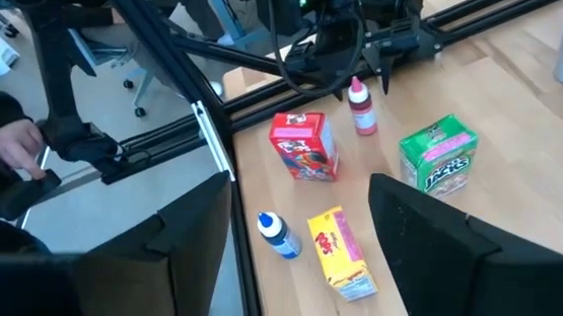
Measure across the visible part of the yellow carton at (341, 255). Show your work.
Actual span ≈ 4.0 cm
Opposite edges: (322, 264), (359, 248)
Span in pixels = √((359 - 322)² + (264 - 248)²) = 40 px
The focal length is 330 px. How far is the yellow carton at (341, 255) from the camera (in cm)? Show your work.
Distance from the camera = focal length · actual span / span in pixels = 330 · 4.0 / 40 = 33.0 cm
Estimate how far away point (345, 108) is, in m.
0.594
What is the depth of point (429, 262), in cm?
7.3
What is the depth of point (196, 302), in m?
0.074
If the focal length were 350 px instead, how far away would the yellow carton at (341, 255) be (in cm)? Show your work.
Distance from the camera = focal length · actual span / span in pixels = 350 · 4.0 / 40 = 35.0 cm
